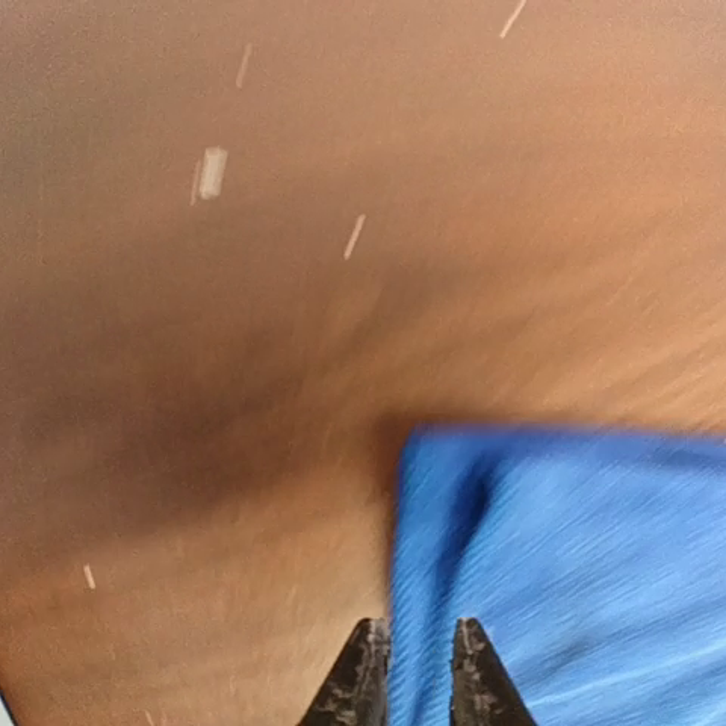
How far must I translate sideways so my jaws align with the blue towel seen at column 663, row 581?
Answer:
That's 9.0 cm to the right.
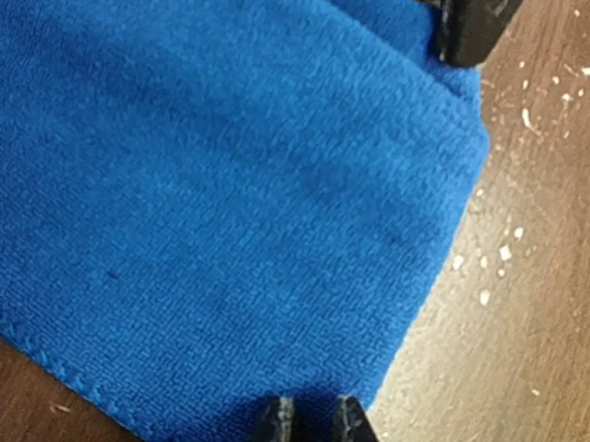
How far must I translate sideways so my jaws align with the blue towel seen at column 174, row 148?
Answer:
That's 3.0 cm to the left.
